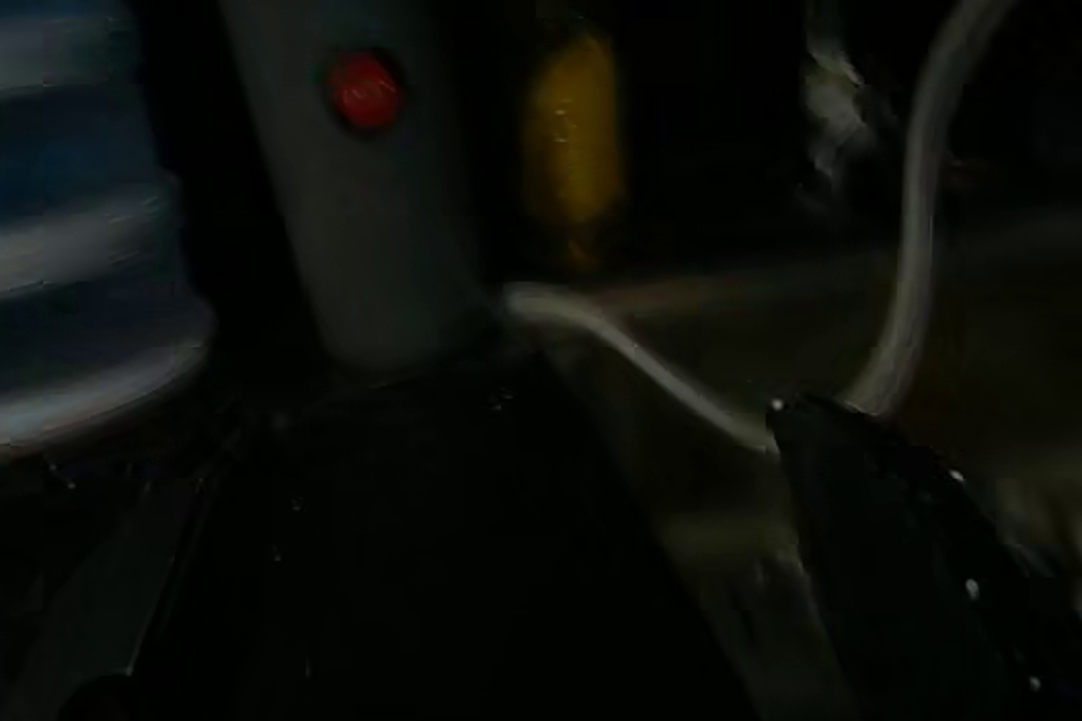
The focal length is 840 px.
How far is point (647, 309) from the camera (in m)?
0.596
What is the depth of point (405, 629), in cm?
28.5
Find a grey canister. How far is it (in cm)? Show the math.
Location: (366, 150)
Endpoints: (268, 168), (455, 113)
Span in the image = sqrt((455 - 268)**2 + (168 - 113)**2) = 195 px
Actual span ~ 10.9 cm
Depth = focal length * actual span / span in the image = 840 * 10.9 / 195 = 47.0 cm
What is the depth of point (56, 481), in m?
0.430
